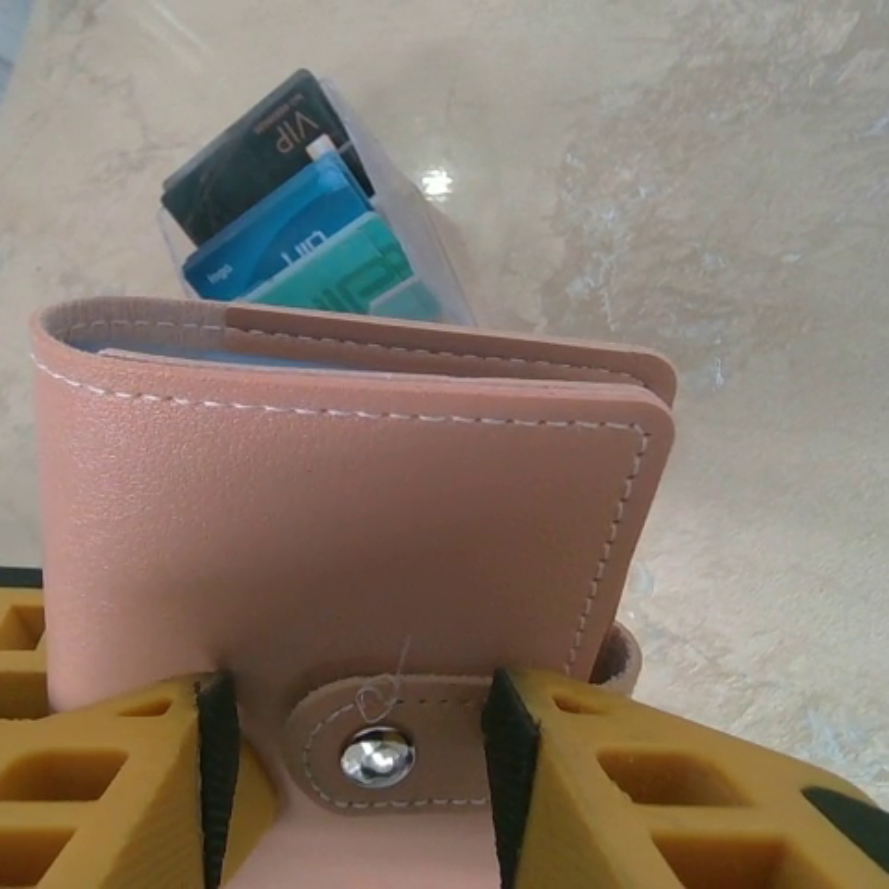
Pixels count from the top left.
Input: If the photo were read like a map with north at the top, which of the silver snap stud located at [376, 760] or the dark blue VIP credit card located at [258, 152] would be further north?
Output: the dark blue VIP credit card
Input: If depth is the z coordinate along the optical axis, pointing away from the lens, is the depth of the silver snap stud located at [376, 760] higher than that of the dark blue VIP credit card located at [258, 152]?
Output: no
Input: If a cord tied at the lens exactly reached the silver snap stud located at [376, 760], would it be too short for the dark blue VIP credit card located at [258, 152]?
Output: yes
